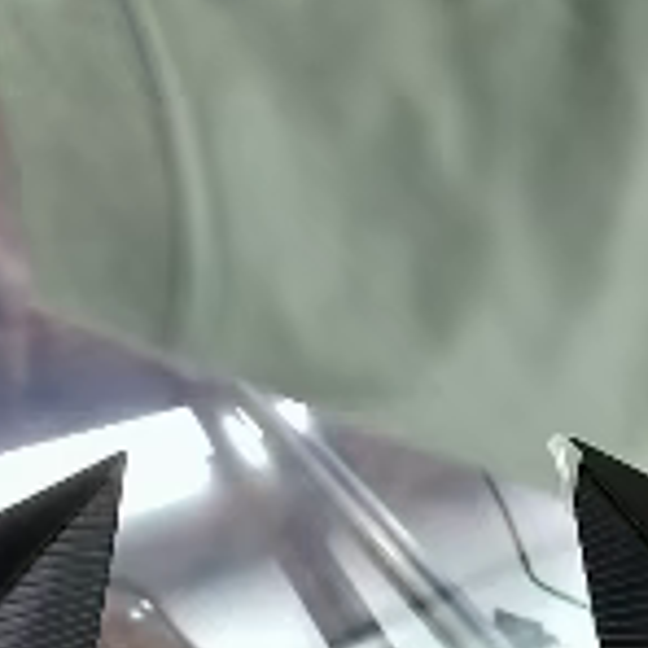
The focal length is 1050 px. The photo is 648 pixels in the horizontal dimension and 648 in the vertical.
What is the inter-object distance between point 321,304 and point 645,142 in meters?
0.118

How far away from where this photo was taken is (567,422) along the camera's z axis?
14.66 inches

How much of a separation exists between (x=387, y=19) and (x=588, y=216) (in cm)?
10.7

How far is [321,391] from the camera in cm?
30.3

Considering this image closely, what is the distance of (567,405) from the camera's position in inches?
14.46

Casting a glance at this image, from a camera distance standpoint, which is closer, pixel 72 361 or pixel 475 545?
pixel 72 361

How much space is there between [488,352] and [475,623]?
127 mm

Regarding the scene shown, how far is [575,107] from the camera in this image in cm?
30.2

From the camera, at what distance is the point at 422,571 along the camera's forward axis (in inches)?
14.61

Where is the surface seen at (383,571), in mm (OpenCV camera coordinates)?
(20, 85, 359)

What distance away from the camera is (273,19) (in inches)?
9.36

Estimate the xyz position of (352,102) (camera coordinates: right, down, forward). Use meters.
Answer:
(0.007, -0.055, 0.261)

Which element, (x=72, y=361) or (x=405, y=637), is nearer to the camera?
(x=72, y=361)

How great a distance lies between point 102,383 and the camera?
0.259 meters

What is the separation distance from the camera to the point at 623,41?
300 millimetres

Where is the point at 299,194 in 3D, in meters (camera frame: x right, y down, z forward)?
(-0.006, -0.033, 0.266)

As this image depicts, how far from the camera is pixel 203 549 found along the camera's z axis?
30.7cm

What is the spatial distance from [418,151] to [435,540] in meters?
0.150

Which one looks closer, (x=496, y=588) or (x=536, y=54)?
(x=536, y=54)

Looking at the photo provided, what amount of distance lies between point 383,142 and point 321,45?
3.4cm

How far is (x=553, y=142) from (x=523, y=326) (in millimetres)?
62
